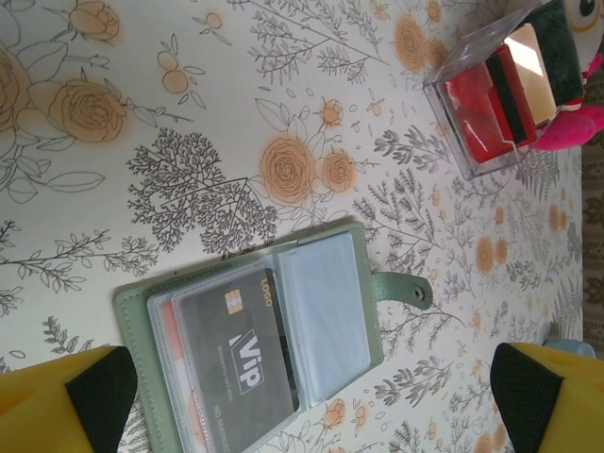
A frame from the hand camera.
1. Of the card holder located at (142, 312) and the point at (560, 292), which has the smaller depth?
Checking the card holder located at (142, 312) against the point at (560, 292), the one with less depth is the card holder located at (142, 312).
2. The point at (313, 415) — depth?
The estimated depth of the point at (313, 415) from the camera is 0.231 metres.
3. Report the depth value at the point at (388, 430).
Measured from the camera, the point at (388, 430) is 0.278 metres away.
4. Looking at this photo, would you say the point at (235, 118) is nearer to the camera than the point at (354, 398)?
yes
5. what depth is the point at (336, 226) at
By my estimate, the point at (336, 226) is 0.247 metres from the camera.
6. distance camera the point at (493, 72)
The picture puts the point at (493, 72) at a depth of 0.305 metres.
